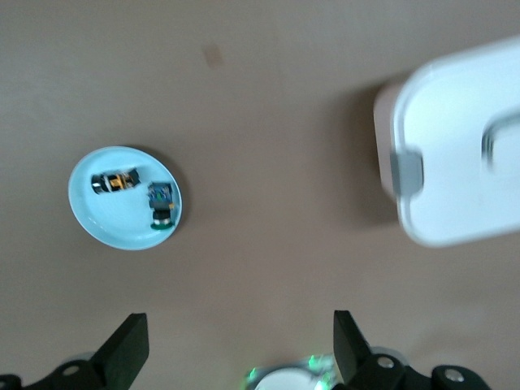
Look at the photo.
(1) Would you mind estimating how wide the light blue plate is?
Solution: Around 188 mm, I'd say.
